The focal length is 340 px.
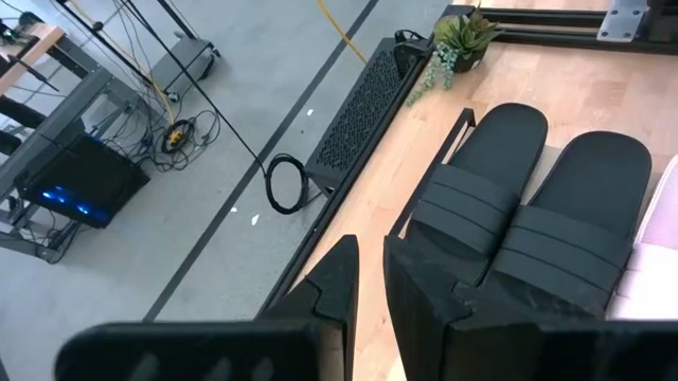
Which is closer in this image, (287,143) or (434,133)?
(434,133)

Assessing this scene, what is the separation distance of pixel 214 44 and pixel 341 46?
4.192 ft

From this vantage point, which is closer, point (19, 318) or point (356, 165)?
point (356, 165)

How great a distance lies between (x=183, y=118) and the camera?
8.250 feet

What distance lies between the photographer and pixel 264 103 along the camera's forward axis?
2.296m

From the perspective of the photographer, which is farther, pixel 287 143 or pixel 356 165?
pixel 287 143

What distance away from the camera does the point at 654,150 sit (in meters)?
0.481

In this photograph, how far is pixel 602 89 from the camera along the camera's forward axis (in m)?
0.554

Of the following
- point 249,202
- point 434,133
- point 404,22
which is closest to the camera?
point 434,133

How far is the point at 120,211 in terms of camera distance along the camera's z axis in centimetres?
222.1

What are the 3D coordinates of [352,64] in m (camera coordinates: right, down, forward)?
(0.068, -0.829, 2.193)

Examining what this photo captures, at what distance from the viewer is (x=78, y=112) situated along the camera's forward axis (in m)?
2.071

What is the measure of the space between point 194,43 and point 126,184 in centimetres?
127.0

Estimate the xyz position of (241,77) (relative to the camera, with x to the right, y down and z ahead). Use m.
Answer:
(-0.751, -0.862, 2.550)

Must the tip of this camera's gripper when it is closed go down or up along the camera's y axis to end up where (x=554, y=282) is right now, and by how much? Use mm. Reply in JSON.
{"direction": "down", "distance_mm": 54}

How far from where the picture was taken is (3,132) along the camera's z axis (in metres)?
2.212

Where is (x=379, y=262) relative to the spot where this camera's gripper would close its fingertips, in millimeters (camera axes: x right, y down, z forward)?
(51, 93, 443)

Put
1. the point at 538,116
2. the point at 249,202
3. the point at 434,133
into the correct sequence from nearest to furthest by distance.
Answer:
1. the point at 538,116
2. the point at 434,133
3. the point at 249,202

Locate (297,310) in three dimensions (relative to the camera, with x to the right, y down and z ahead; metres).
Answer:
(-0.008, 0.021, 0.061)

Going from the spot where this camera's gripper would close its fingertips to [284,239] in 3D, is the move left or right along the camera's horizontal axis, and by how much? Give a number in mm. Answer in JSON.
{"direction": "left", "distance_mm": 287}

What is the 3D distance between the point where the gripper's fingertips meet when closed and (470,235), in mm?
241

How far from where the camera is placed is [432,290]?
2.73 inches

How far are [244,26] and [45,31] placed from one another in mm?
1418

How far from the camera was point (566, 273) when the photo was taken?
0.278m

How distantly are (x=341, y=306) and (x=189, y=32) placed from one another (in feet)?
10.661

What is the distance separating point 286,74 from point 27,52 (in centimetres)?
141.0

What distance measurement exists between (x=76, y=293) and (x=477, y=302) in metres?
2.553
